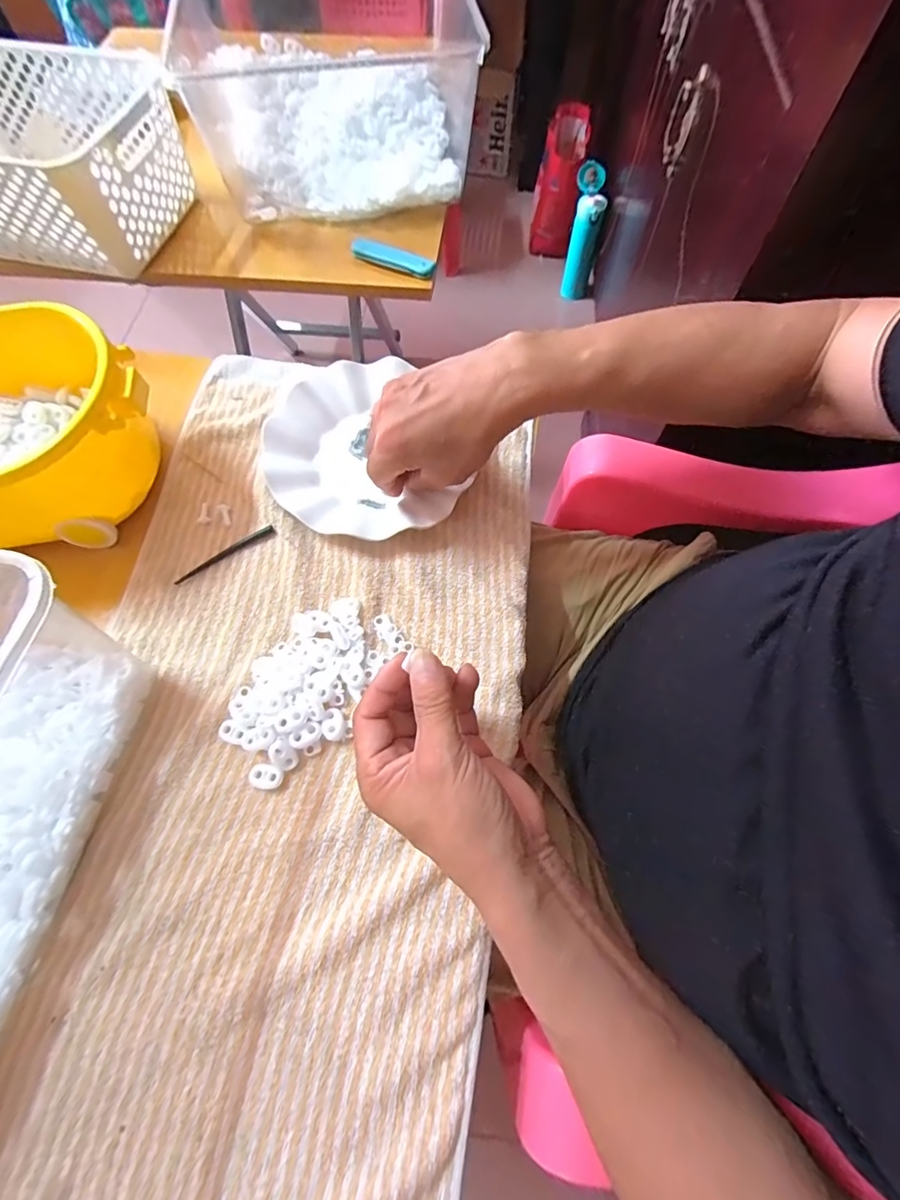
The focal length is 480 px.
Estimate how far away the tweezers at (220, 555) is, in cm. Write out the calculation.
Edges: (173, 583), (275, 528)
True span parallel to the image plane ≈ 9.3 cm
Span in pixels = sqrt((275 - 173)^2 + (583 - 528)^2) = 116 px
Depth = focal length * true span / span in pixels = 480 * 9.3 / 116 = 38.5 cm
